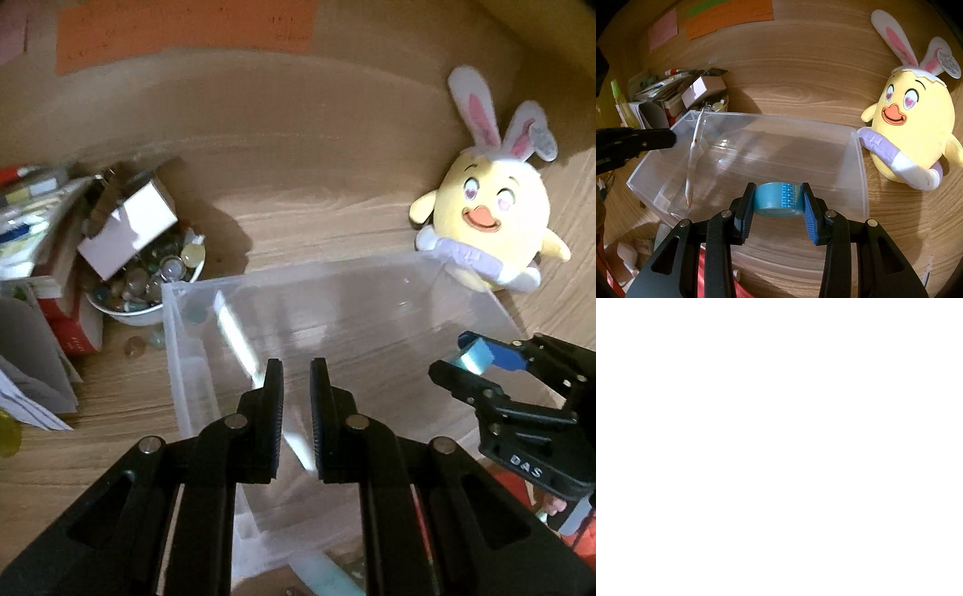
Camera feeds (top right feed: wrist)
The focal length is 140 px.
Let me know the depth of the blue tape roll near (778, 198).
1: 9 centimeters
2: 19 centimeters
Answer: 1: 9 centimeters
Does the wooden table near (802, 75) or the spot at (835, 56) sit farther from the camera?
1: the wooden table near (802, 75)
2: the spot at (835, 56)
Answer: 1: the wooden table near (802, 75)
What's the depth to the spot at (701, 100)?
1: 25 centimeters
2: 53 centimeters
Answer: 1: 25 centimeters
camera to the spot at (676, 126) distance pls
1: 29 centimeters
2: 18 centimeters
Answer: 2: 18 centimeters
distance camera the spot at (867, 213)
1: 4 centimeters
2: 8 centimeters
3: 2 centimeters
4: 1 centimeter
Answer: 2: 8 centimeters
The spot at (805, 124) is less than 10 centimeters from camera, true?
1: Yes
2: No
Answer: 2: No
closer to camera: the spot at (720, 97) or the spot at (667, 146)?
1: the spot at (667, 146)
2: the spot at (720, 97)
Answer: 1: the spot at (667, 146)
